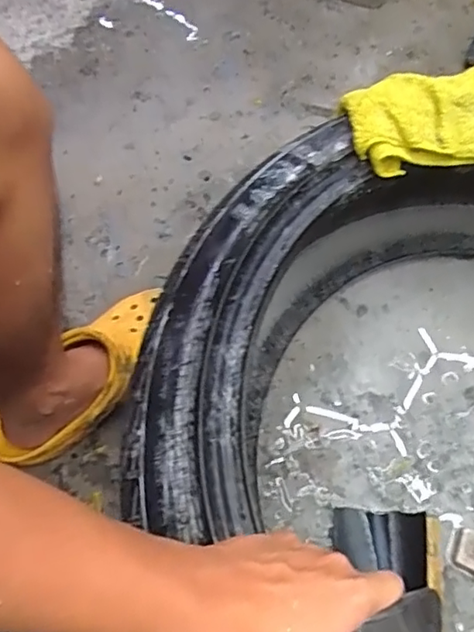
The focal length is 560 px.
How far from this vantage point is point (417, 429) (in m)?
0.646

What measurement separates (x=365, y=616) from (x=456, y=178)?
53.6cm

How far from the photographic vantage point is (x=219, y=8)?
1008 millimetres

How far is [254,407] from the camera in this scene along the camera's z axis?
0.642 m

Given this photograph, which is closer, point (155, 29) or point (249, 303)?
point (249, 303)

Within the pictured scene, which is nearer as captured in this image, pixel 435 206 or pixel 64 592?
pixel 64 592

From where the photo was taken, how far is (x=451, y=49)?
939 millimetres

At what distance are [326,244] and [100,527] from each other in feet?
1.660

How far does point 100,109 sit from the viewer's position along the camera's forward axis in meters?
0.902

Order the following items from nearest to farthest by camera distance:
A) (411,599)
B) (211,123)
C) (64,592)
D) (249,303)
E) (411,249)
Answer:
(64,592), (411,599), (249,303), (411,249), (211,123)

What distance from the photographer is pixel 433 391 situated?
0.662 m

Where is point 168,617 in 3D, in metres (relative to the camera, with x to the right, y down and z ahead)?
(-0.031, 0.145, 0.302)

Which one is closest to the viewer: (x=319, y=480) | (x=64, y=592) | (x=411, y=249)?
(x=64, y=592)

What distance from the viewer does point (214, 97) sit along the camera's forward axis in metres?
0.905

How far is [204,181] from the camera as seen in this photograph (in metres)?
0.825

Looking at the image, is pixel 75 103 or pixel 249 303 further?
pixel 75 103

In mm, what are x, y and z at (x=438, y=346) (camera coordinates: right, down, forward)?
(251, 38, 682)

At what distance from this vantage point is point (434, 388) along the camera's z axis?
66.4 cm

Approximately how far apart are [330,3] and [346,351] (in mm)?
688

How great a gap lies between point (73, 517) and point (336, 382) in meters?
0.435

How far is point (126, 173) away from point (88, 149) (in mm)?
94

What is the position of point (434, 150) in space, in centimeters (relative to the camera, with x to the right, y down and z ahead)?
(18.5, -15.5, 49.6)

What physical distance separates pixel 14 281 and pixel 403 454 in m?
0.451
